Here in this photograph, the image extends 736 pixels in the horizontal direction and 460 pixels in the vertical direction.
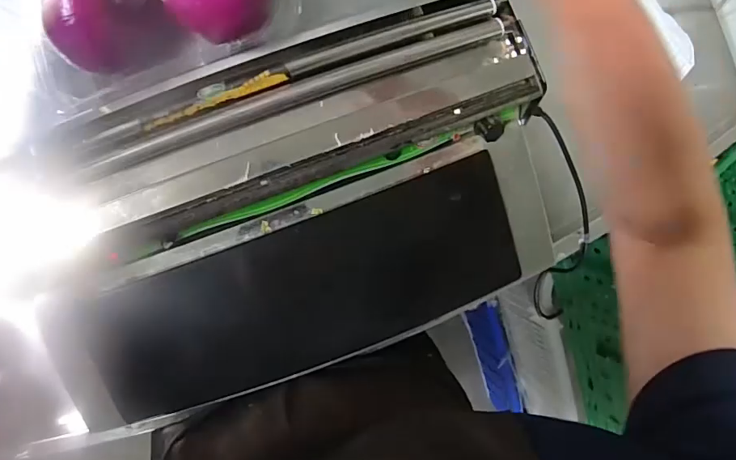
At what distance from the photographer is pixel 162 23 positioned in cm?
28.7

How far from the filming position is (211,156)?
1.123 feet

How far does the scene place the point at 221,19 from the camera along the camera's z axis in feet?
0.906

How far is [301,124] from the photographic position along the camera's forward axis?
35.3 centimetres

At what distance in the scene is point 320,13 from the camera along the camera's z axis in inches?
13.51
